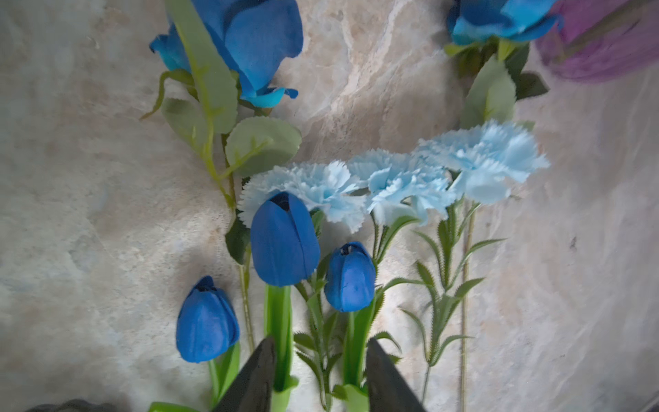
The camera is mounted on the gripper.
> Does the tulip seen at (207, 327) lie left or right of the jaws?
left
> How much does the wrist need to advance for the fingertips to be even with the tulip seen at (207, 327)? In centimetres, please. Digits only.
2.7
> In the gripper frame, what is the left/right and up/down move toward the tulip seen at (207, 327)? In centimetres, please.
left: 6.6, down: 2.6
